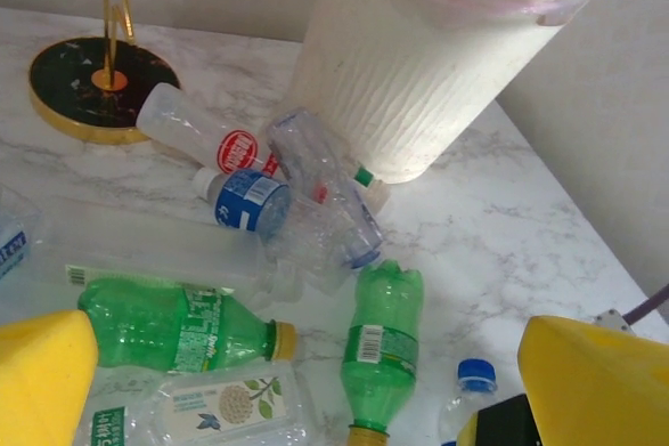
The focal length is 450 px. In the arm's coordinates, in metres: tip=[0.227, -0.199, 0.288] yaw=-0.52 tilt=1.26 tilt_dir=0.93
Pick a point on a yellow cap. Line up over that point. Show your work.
Yellow cap: at (366, 444)
Spot straight below the gripper: below the image
Error right in the image ~ 0.143 m
Error up in the image ~ 0.040 m
Image right, in the arm's axes = (cos(yaw), sin(yaw)) = (cos(-0.52), sin(-0.52)) = (0.868, -0.497)
Image up, in the arm's axes = (-sin(yaw), cos(yaw)) = (0.497, 0.868)
Move = error right * image right + error up * image up = 0.143 * (0.868, -0.497) + 0.040 * (0.497, 0.868) = (0.144, -0.036) m
Goal = tip + move = (0.227, -0.199) + (0.144, -0.036) = (0.371, -0.235) m
Length of the move = sqrt(0.144**2 + (-0.036)**2) = 0.148 m
Lined up already (within 0.02 m)? 0.148 >= 0.02, so no
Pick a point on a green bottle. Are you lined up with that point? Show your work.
Green bottle: at (381, 353)
Spot straight below the gripper: below the image
Error right in the image ~ 0.145 m
Error up in the image ~ 0.100 m
Image right, in the arm's axes = (cos(yaw), sin(yaw)) = (cos(-0.52), sin(-0.52)) = (0.868, -0.497)
Image up, in the arm's axes = (-sin(yaw), cos(yaw)) = (0.497, 0.868)
Move = error right * image right + error up * image up = 0.145 * (0.868, -0.497) + 0.100 * (0.497, 0.868) = (0.176, 0.015) m
Goal = tip + move = (0.227, -0.199) + (0.176, 0.015) = (0.403, -0.184) m
Length of the move = sqrt(0.176**2 + 0.015**2) = 0.177 m
Lined up (within 0.02 m)? 0.177 >= 0.02, so no
